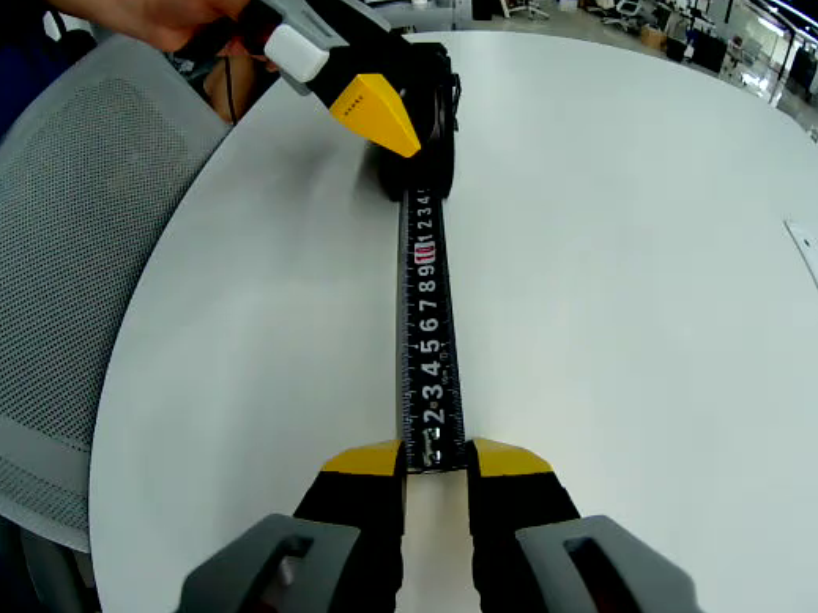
Estimate the tape measure at pixel <426, 342>'s real width, not how big it looks in the image. Answer: 23 millimetres
